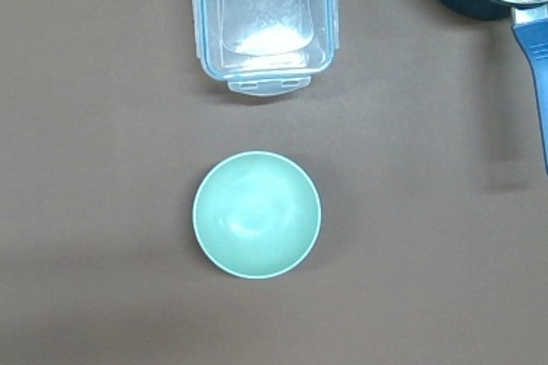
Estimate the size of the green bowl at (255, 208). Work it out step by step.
Real span: about 13.9 cm
Edges: (192, 214), (320, 214)
Span in the image = 320 - 192 = 128 px
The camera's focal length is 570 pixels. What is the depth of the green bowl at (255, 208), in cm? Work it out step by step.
Distance from the camera = focal length * real span / span in the image = 570 * 13.9 / 128 = 61.9 cm
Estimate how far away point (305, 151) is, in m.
0.635
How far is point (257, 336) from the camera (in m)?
0.658
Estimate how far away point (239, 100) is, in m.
0.629
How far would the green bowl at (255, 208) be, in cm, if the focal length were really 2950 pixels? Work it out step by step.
Distance from the camera = focal length * real span / span in the image = 2950 * 13.9 / 128 = 320.4 cm
